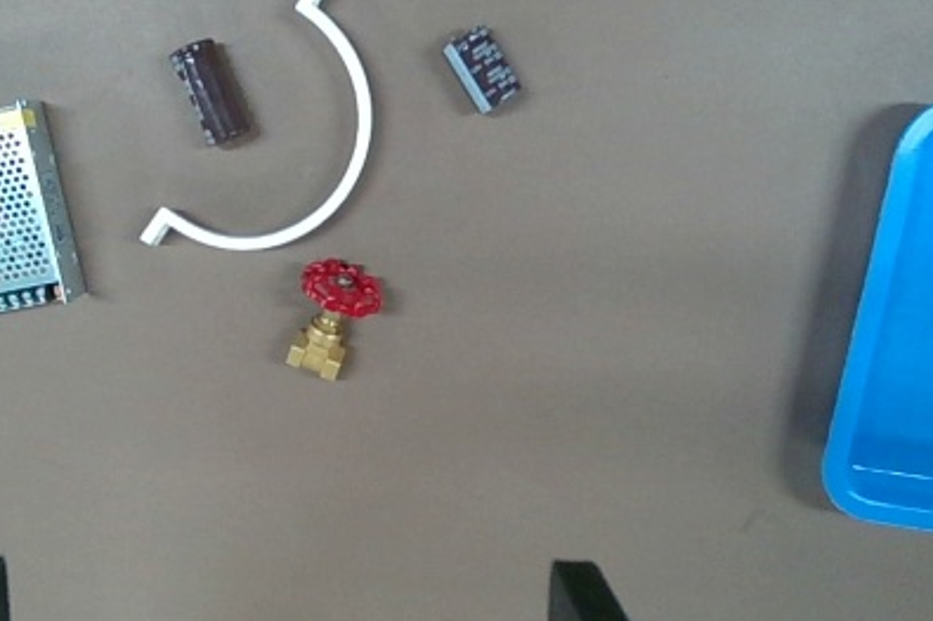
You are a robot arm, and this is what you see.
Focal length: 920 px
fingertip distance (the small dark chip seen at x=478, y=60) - 429 millimetres.
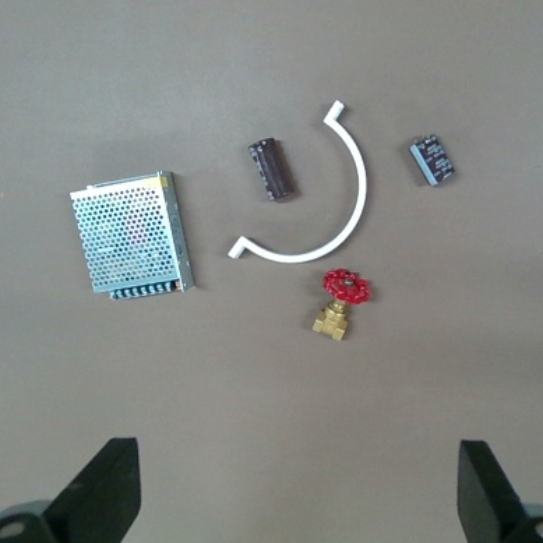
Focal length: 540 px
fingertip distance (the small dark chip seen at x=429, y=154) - 432 millimetres.
